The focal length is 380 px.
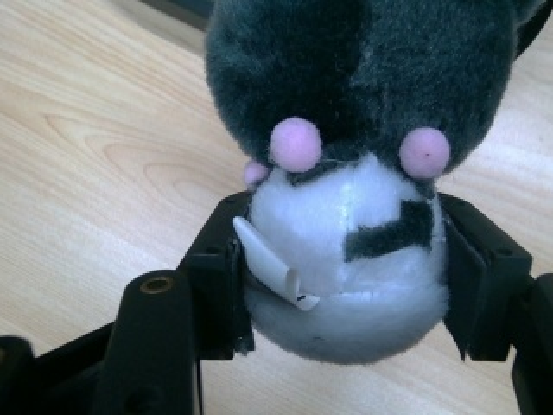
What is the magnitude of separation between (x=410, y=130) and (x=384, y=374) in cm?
18.8

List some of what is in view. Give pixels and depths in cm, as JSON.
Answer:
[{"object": "plush toy", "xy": [351, 173], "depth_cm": 7.2}]

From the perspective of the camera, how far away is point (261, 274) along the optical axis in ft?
0.264

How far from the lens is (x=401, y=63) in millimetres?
64

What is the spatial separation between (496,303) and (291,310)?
0.041 meters

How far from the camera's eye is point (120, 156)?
0.812 feet

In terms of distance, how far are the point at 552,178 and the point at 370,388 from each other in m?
0.162

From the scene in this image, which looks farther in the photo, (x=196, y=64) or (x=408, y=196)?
(x=196, y=64)

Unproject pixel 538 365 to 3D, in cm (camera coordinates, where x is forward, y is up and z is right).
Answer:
(6.1, -2.7, 4.5)

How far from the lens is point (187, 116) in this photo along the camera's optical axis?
0.792 ft

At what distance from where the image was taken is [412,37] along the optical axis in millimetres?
62

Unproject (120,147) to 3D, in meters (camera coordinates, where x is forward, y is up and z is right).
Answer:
(0.248, 0.038, -0.098)

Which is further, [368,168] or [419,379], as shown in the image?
[419,379]

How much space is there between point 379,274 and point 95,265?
22.0 centimetres

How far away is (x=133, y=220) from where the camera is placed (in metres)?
0.244

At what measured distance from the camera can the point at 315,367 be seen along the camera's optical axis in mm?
221

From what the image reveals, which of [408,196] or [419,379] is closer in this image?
[408,196]

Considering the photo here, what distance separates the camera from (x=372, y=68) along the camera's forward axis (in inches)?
2.56
